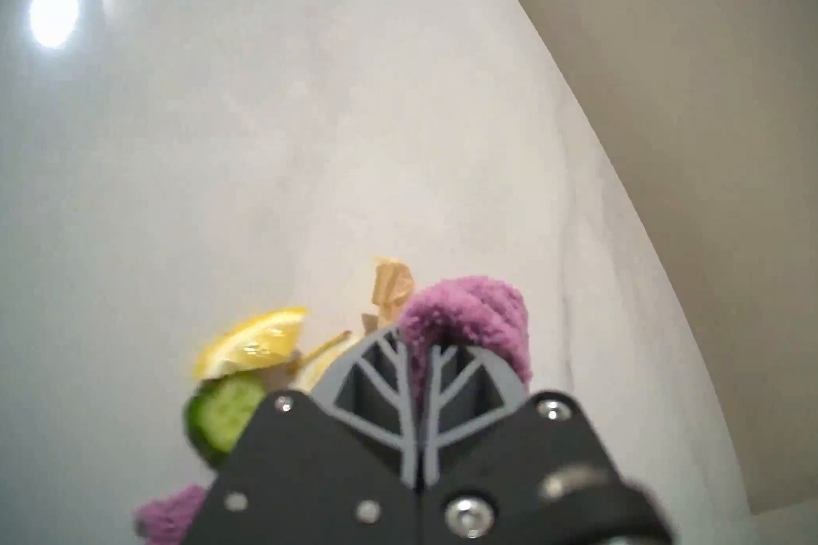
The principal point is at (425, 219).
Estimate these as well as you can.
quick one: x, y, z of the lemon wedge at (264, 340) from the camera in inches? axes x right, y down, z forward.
(-1.9, 1.4, 4.4)

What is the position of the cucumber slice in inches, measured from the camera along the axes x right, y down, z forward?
(-2.2, 2.1, 3.8)

